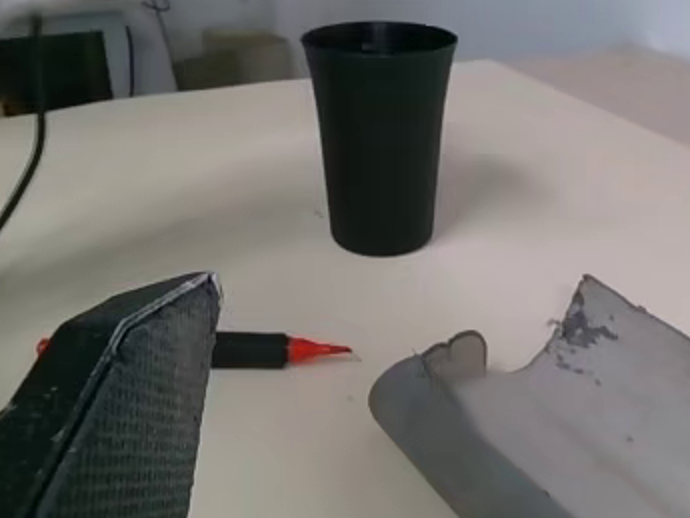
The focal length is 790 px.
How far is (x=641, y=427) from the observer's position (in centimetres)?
29.7

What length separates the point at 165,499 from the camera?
82 mm

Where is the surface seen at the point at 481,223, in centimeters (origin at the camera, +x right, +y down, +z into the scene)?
(8.1, -2.1, 46.5)

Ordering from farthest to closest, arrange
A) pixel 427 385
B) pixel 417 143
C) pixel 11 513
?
1. pixel 417 143
2. pixel 427 385
3. pixel 11 513

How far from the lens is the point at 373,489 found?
0.280 meters

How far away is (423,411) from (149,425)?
0.207 meters

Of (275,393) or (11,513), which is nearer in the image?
(11,513)

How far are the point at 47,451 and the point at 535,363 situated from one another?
0.961 ft

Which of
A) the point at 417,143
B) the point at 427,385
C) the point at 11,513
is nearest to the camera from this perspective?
the point at 11,513

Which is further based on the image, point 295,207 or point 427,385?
point 295,207

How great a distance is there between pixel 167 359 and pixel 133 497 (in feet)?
0.051

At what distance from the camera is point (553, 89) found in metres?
0.734

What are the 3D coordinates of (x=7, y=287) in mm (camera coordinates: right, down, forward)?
(-168, 14, 411)

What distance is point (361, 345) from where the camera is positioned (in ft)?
1.174

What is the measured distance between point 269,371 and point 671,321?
0.611 feet

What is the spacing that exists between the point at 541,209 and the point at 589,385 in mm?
182

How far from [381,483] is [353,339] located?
0.297ft

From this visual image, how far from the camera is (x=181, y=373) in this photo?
0.089 metres

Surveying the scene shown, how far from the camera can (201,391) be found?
9.7cm

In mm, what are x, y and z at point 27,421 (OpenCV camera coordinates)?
(-26, 13, 67)

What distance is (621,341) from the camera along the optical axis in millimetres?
316

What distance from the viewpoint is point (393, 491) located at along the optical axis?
27.8cm

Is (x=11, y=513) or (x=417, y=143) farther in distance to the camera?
(x=417, y=143)
